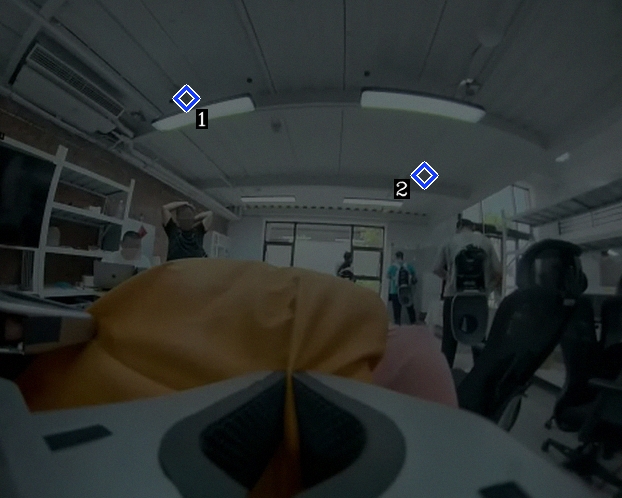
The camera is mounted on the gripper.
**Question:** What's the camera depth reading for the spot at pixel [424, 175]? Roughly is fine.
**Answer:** about 340 centimeters

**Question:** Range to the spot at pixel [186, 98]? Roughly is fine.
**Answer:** about 179 centimeters

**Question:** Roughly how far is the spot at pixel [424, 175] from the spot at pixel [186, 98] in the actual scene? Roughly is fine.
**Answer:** about 385 centimeters

